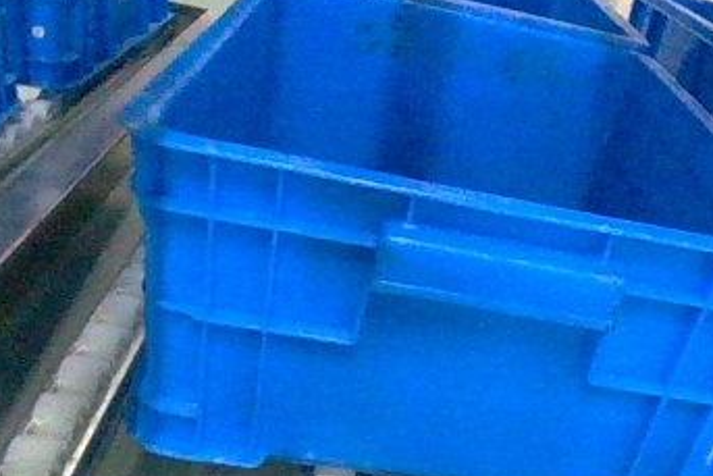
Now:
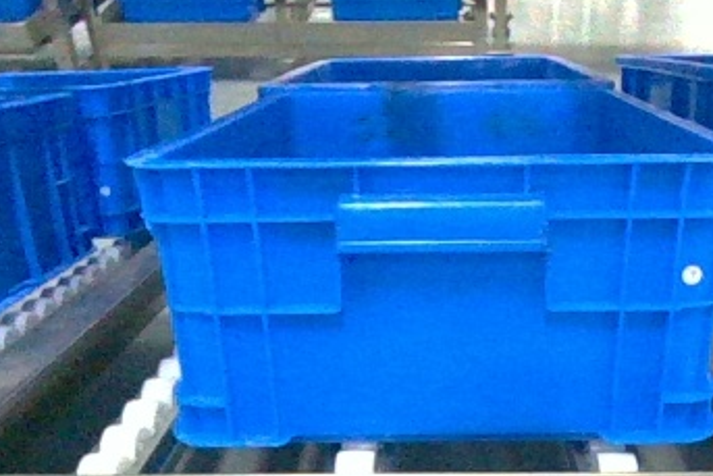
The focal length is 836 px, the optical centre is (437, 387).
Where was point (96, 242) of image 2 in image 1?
[20, 91]
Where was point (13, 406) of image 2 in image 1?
out of view
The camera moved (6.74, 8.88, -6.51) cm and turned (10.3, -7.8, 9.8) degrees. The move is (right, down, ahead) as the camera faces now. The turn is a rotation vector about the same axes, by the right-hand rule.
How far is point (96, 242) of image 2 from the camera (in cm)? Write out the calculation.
Match in image 1: (20, 91)
Lens distortion: small
With the camera's turn undone = (20, 91) rotated by (-10.3, 7.8, -9.8) degrees = (139, 321)
Parallax in y = 321 − 242 = 79 px
Pixels from centre = 321 − 387 = -66 px
Depth = (focal length × move down − pixels from centre × move ahead) / parallax = (836 × 8.88 − (-66) × (-6.51)) / 79 = (7423.68 − 429.66) / 79 = 6994.02 / 79 = 88.5 cm
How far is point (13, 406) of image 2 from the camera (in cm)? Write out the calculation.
Match in image 1: out of view, so can't triangulate
Estimated depth ≈ 52.7 cm
